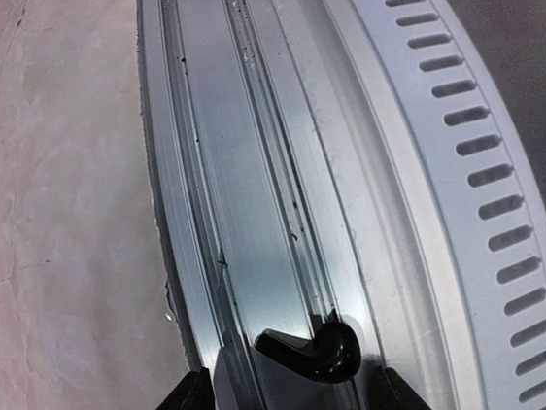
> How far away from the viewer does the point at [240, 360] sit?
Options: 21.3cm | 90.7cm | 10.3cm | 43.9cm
10.3cm
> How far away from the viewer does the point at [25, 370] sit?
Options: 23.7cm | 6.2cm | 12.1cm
12.1cm
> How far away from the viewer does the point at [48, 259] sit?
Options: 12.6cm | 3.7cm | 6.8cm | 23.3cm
12.6cm
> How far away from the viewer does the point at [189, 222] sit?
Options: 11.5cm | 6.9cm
11.5cm
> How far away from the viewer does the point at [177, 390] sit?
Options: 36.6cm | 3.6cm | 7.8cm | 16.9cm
7.8cm
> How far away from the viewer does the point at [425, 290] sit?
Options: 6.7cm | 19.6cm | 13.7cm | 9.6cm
9.6cm
